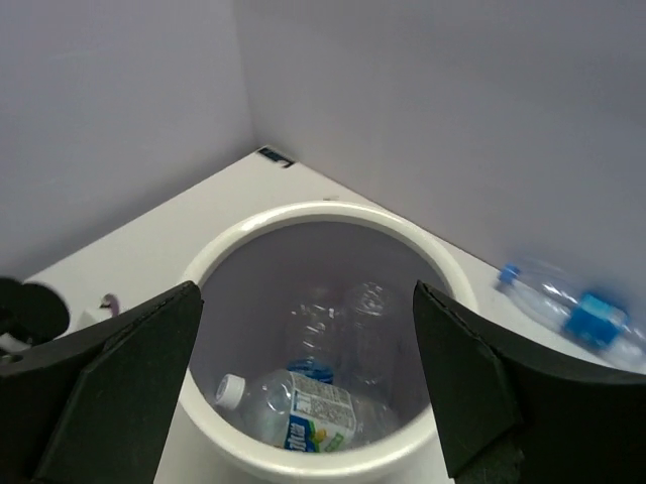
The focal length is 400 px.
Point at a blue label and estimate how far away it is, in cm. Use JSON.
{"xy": [598, 322], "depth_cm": 55.6}
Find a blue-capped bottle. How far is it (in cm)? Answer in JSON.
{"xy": [539, 287], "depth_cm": 63.9}
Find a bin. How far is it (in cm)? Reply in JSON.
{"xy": [247, 272], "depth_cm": 40.4}
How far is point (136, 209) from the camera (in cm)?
86.1
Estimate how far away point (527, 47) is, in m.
0.483
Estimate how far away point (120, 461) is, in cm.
9.2
